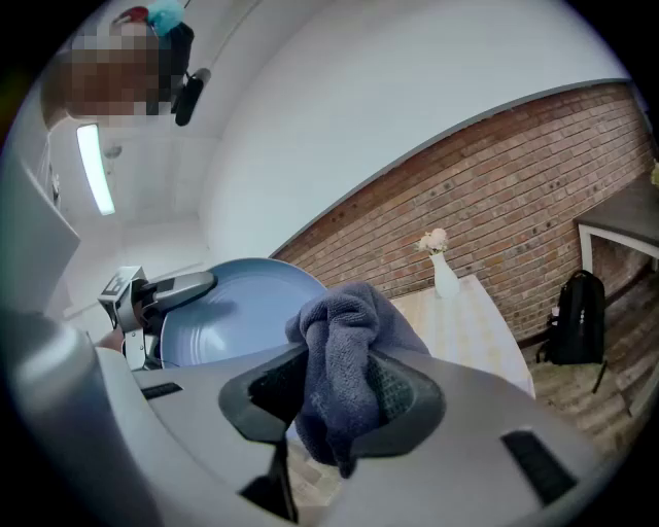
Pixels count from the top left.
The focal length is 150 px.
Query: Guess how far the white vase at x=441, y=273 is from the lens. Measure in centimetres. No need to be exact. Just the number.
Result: 60
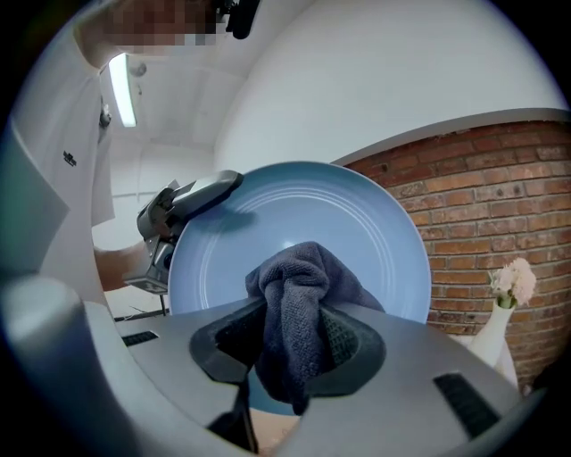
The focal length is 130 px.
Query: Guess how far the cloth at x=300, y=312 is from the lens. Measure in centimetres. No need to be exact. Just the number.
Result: 8
